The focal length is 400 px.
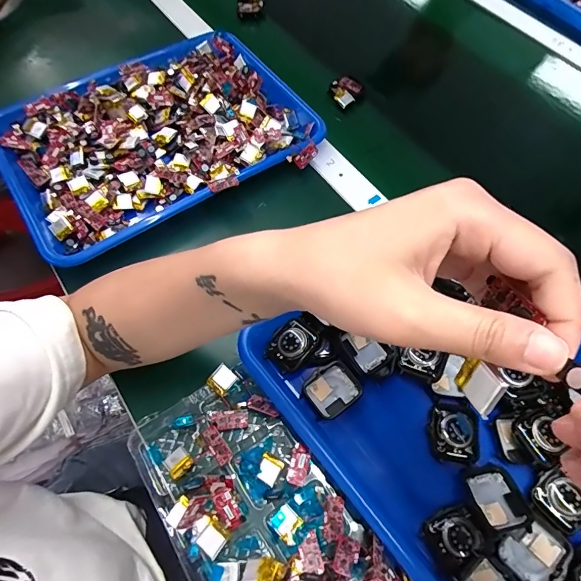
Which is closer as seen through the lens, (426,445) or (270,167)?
(426,445)

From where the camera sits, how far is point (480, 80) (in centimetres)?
137.4

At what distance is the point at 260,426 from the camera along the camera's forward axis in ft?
1.082

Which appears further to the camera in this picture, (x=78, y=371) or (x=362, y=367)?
(x=362, y=367)

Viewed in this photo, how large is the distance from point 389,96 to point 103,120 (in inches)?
48.54

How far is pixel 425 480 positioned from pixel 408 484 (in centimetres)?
1.3

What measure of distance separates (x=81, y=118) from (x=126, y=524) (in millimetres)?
451

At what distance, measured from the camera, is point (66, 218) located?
0.410 metres

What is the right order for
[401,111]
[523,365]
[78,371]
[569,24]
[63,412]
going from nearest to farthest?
[523,365], [78,371], [569,24], [63,412], [401,111]

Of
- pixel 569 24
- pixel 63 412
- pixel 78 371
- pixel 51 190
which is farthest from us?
pixel 63 412

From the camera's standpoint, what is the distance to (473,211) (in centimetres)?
13.9

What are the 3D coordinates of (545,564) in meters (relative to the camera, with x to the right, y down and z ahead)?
(0.172, 0.185, 0.269)

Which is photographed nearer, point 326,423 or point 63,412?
point 326,423

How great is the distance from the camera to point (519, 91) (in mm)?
1367

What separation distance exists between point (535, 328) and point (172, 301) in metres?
0.172

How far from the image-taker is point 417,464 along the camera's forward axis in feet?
0.998

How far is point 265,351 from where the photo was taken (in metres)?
0.337

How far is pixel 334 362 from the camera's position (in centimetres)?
33.0

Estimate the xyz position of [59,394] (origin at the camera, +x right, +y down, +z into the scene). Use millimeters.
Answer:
(-153, 69, 264)

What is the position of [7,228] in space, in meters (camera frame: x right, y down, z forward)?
(-0.705, -0.154, 0.993)

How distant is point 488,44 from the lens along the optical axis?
1299 mm

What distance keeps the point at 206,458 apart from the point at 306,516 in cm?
8.8

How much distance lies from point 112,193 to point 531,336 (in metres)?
0.410
